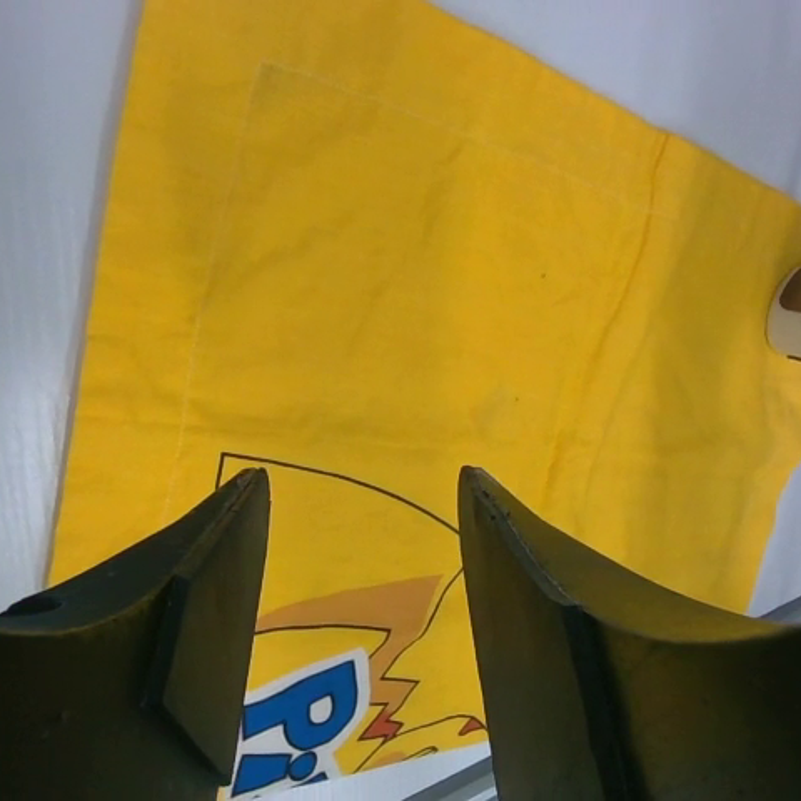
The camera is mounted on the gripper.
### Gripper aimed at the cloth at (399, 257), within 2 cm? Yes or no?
no

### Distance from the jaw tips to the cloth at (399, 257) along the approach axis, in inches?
6.1

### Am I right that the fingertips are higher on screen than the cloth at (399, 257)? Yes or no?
no

